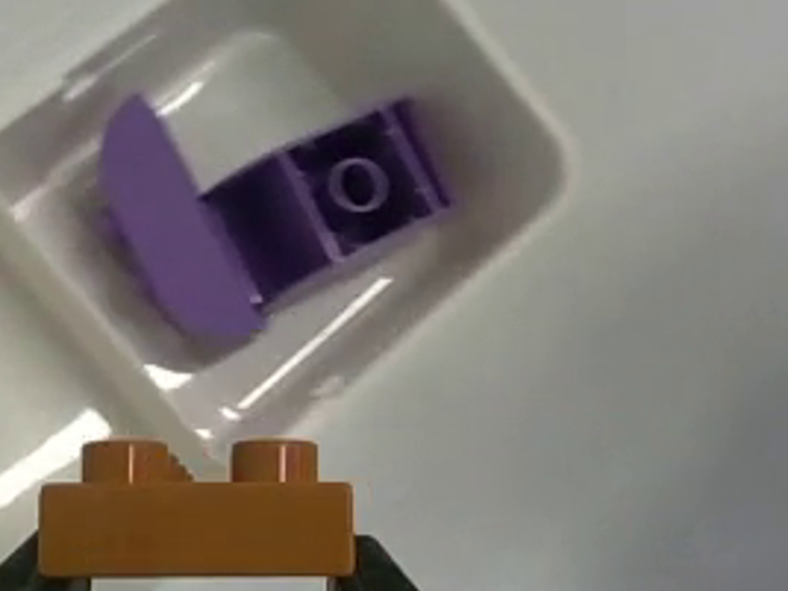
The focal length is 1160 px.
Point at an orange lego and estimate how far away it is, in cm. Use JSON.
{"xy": [136, 516], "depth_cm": 11.5}
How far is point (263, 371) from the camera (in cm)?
30.5
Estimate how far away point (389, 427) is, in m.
0.315
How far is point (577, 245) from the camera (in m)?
0.338
